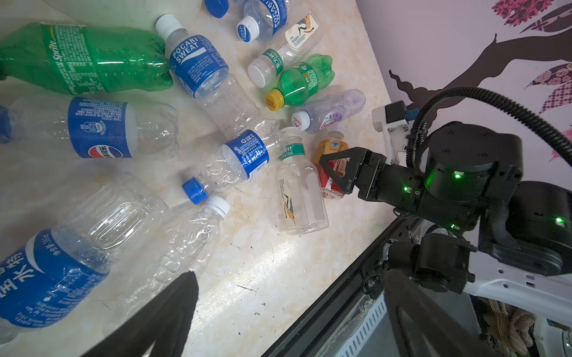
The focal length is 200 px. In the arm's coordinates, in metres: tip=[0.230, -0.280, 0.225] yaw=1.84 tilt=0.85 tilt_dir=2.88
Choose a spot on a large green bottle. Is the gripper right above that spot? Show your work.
Large green bottle: at (86, 59)
Spot straight below the gripper: (207, 244)
Gap right in the image: about -0.136 m
Gap up in the image: about 0.171 m
Image right, in the arm's axes = (cos(yaw), sin(yaw)) = (cos(1.84), sin(1.84)) = (-0.266, 0.964)
Image up, in the arm's axes = (-sin(yaw), cos(yaw)) = (-0.964, -0.266)
Move = gap right * image right + gap up * image up = -0.136 * (-0.266, 0.964) + 0.171 * (-0.964, -0.266) = (-0.129, -0.177) m
Target = tip + move = (0.230, -0.280) + (-0.129, -0.177) = (0.101, -0.457) m
Distance to move = sqrt((-0.129)^2 + (-0.177)^2) = 0.219 m
Lined up (within 0.02 m)? 0.219 >= 0.02, so no
